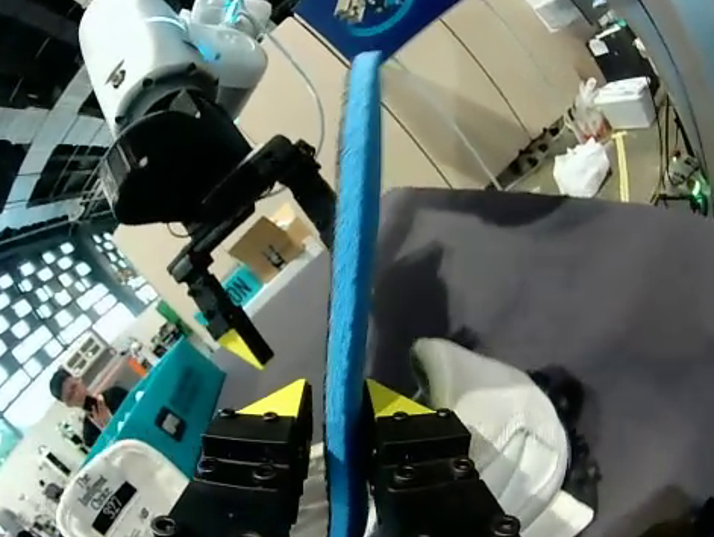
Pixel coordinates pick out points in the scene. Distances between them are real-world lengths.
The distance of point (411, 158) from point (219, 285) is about 202 cm.
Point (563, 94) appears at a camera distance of 195 cm.
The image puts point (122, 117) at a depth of 16 cm.
